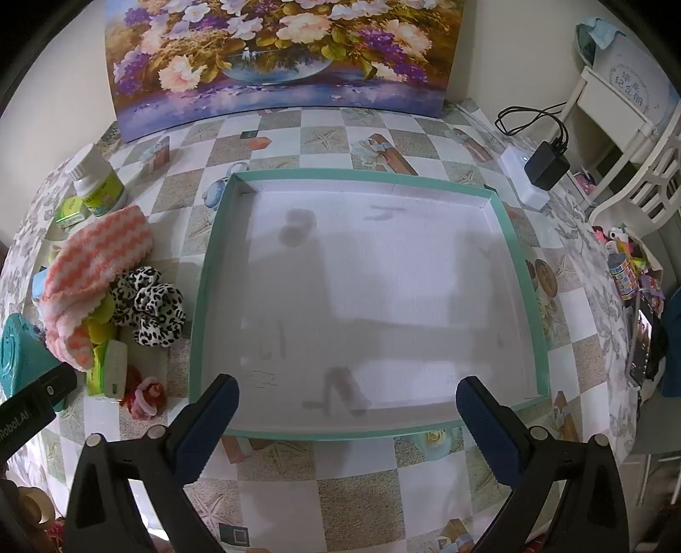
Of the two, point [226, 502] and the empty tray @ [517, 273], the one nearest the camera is point [226, 502].
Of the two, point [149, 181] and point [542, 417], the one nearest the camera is point [542, 417].
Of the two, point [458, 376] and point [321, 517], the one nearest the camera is point [321, 517].
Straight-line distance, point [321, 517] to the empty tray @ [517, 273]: 0.280 m.
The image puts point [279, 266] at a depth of 0.216 m.
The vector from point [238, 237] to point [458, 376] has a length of 0.230 m.
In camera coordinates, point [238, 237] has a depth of 0.223 m.
